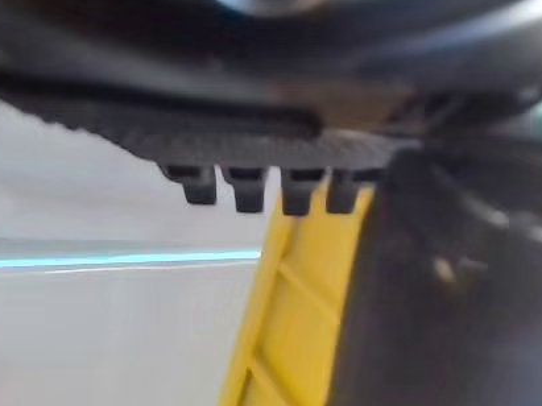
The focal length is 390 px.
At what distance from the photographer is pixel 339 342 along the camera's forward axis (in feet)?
0.195

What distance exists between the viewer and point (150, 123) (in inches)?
2.16

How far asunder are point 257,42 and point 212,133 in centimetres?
1.6

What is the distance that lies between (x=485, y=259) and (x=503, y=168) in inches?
0.44

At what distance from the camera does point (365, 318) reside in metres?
0.053

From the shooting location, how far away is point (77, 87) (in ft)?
0.161

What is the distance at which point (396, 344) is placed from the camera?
0.160 feet

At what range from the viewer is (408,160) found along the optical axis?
0.161ft

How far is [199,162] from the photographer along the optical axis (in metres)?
0.074

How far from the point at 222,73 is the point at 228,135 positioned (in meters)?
0.012

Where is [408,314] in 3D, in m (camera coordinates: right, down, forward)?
(0.017, 0.014, 0.047)

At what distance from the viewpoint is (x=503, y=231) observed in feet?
0.132

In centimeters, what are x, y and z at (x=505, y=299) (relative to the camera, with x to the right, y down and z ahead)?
(2.5, 1.0, 4.1)

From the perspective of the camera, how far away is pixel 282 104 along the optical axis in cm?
4.8

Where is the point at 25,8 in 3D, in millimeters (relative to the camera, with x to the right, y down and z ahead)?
(-25, -20, 43)

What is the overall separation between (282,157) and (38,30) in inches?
1.38

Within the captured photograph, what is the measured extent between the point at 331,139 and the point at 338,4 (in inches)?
0.65
